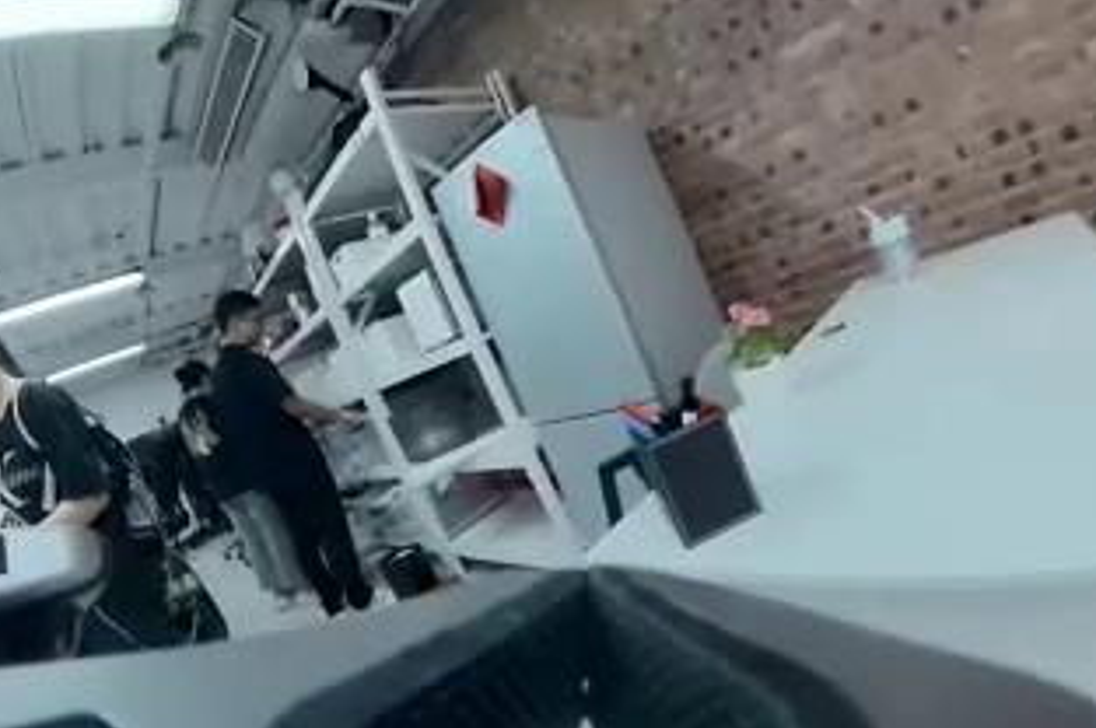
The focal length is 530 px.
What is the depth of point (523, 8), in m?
2.042
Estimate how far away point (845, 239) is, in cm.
153.8
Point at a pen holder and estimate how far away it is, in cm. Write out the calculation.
Location: (705, 477)
Edge pixels: (664, 499), (739, 461)
Span in pixels = √((739 − 664)² + (499 − 461)²) = 84 px
Physical span ≈ 8.4 cm
Distance = focal length × physical span ÷ span in pixels = 530 × 8.4 ÷ 84 = 53.0 cm
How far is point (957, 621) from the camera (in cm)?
29.0
